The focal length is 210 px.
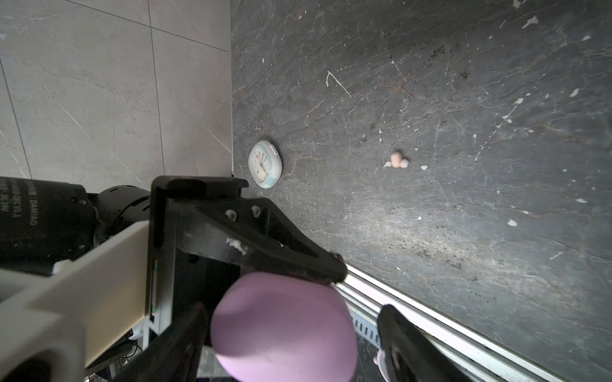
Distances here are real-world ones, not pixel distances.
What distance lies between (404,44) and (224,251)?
14.10 inches

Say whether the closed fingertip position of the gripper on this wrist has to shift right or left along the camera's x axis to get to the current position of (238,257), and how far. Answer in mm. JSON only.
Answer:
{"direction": "left", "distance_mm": 23}

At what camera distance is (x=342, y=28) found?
1.197 feet

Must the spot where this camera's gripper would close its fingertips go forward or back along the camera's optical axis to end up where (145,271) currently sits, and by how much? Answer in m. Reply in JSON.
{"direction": "forward", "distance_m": 0.020}

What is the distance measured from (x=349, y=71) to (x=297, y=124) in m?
0.14

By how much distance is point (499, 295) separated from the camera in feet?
0.89

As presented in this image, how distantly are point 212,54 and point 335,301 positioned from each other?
754 millimetres

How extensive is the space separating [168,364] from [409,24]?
406mm

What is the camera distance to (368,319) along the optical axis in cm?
41.2

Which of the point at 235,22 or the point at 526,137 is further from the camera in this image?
the point at 235,22

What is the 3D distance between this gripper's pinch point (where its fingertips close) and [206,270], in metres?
0.06

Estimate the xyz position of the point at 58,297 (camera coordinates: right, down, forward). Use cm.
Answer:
(-7.7, 3.2, 7.0)

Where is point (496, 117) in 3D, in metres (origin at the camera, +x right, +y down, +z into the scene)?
(0.239, -0.081, 0.250)

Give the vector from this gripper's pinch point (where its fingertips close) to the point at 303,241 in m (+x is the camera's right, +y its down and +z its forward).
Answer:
(0.007, -0.024, 0.024)

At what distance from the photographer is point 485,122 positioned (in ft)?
0.85

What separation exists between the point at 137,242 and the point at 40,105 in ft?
1.92

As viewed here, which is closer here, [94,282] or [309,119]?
[94,282]

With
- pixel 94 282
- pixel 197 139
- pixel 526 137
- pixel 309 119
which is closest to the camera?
pixel 94 282

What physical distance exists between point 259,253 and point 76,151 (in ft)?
2.08

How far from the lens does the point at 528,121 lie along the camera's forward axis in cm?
23.4

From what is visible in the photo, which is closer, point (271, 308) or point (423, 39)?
point (271, 308)

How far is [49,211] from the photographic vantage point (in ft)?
0.42

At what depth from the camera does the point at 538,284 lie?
24.7 cm

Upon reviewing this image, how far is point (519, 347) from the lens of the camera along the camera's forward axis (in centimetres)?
26.7

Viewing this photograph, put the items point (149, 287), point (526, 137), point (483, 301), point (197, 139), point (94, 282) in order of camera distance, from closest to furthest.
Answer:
point (94, 282)
point (149, 287)
point (526, 137)
point (483, 301)
point (197, 139)

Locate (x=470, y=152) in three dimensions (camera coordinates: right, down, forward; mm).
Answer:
(226, -47, 272)

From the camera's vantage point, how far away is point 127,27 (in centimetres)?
50.6
